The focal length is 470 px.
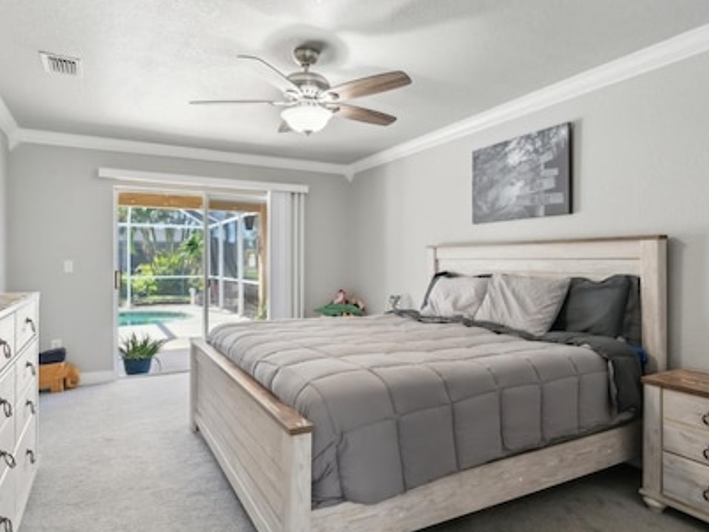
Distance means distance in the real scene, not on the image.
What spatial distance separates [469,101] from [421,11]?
4.61ft

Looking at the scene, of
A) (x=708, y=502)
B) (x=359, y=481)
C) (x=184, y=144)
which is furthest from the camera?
(x=184, y=144)

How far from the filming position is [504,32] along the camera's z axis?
2.52m

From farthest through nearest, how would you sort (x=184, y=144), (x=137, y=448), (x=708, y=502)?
(x=184, y=144) > (x=137, y=448) > (x=708, y=502)

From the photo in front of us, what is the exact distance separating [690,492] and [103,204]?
5.11 meters

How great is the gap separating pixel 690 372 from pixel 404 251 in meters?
2.87

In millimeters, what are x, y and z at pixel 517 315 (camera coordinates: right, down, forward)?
(1053, 315, 3050)

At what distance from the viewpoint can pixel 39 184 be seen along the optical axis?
14.7 ft

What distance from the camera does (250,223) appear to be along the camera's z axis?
581 centimetres

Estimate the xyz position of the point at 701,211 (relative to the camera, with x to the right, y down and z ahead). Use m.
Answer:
(1.88, -0.30, 2.54)

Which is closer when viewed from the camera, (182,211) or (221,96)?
(221,96)

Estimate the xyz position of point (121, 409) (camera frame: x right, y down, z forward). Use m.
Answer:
(-1.93, 1.17, 3.88)

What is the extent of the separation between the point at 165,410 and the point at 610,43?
13.3ft

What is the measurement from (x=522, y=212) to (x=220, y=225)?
3.59 m

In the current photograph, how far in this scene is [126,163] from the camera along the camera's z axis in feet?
15.8

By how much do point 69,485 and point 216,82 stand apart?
2.57m

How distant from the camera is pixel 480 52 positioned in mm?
2749

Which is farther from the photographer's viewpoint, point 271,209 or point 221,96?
point 271,209

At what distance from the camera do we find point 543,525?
218cm

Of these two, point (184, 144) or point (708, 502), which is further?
point (184, 144)

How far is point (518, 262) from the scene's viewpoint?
3.51 meters

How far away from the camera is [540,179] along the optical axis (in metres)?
3.41

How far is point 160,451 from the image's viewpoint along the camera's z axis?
303 centimetres
